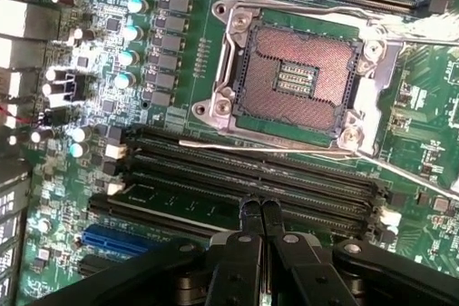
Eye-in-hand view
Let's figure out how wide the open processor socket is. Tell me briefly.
Around 6.1 cm, I'd say.
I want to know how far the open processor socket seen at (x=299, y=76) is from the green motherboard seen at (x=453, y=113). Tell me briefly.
approx 8.2 cm
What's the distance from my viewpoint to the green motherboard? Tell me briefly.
Roughly 18.5 cm.
